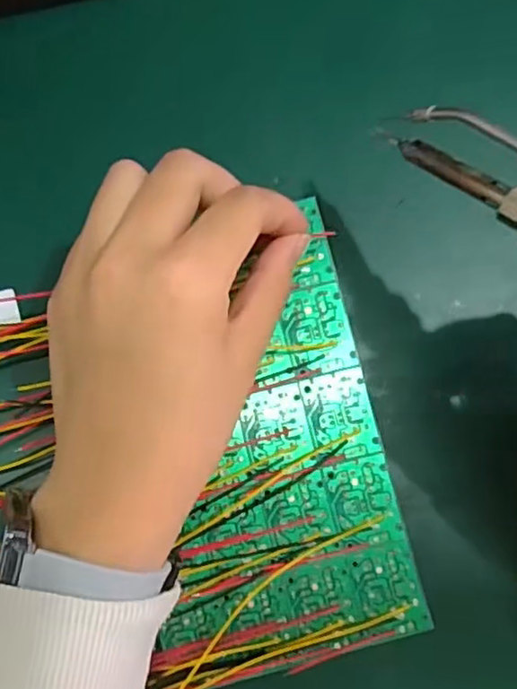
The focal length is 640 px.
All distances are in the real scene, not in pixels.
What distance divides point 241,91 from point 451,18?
0.098 metres

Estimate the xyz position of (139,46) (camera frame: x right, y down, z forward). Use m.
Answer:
(-0.055, -0.133, 0.300)

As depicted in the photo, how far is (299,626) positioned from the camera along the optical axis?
9.36 inches

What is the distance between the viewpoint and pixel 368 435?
25.5 cm

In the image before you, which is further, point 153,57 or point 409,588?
point 153,57

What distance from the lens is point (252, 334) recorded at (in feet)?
0.714

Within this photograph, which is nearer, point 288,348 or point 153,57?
point 288,348

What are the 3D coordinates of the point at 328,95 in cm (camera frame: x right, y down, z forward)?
(3.1, -11.3, 31.6)

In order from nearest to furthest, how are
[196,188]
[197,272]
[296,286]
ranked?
[197,272], [196,188], [296,286]

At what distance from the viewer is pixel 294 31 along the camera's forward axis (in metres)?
0.314

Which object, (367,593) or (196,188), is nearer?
(196,188)

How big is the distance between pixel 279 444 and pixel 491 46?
0.207m

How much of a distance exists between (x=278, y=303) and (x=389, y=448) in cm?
8.5

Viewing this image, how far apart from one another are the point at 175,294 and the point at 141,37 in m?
0.170

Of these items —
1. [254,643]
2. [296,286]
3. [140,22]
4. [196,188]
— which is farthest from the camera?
[140,22]

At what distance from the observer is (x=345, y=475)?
0.252 meters

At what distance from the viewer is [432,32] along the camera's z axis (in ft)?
1.042

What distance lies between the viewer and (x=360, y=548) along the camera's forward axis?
0.247 m

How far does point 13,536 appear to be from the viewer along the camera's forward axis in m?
0.183

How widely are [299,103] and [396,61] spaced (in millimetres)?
47

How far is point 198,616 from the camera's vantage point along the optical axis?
9.20 inches

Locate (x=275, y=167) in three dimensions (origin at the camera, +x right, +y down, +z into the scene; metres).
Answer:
(0.006, -0.075, 0.291)

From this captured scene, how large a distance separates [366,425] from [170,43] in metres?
0.193
